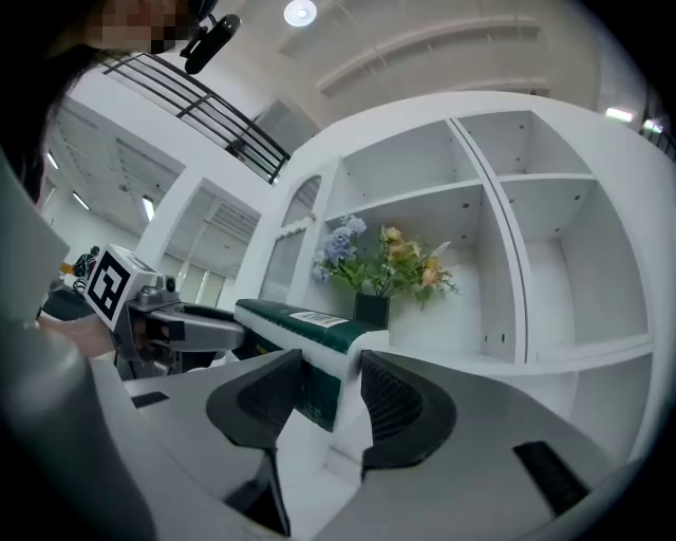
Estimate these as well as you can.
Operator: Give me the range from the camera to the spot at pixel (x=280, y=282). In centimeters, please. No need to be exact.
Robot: 46 cm
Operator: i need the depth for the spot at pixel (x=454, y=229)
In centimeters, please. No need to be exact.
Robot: 35 cm
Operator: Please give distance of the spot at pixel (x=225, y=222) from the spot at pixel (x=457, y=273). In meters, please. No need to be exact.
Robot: 2.93 m
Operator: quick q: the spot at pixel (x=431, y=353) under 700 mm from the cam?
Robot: yep
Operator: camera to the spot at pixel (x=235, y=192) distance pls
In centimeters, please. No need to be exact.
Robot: 148 cm
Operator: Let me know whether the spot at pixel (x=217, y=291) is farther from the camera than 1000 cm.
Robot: nope
